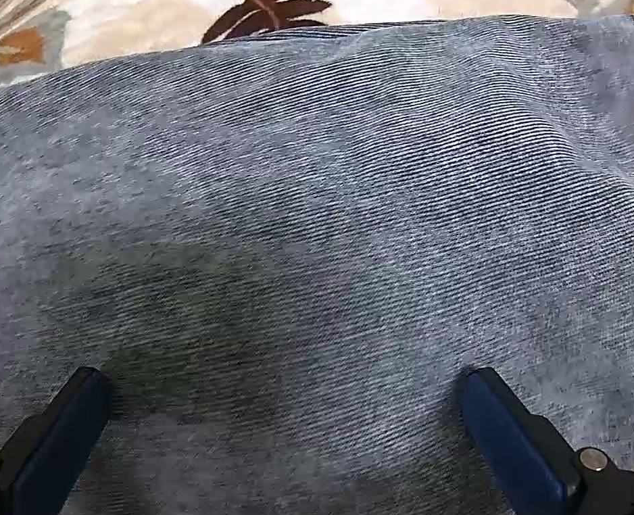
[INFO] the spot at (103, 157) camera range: 124 millimeters
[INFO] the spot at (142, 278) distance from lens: 111 millimeters
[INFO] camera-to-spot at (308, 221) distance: 118 millimeters
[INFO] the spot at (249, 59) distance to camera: 133 millimeters
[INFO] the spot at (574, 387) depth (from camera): 103 millimeters
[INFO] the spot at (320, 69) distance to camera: 132 millimeters
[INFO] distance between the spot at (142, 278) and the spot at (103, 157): 47 millimeters
